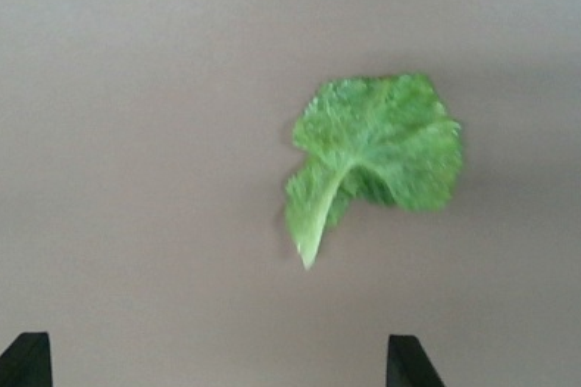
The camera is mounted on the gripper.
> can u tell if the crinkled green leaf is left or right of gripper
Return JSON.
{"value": "right"}
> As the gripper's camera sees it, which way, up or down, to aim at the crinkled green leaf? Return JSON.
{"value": "up"}
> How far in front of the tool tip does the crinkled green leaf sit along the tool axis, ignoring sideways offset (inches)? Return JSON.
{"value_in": 11.2}
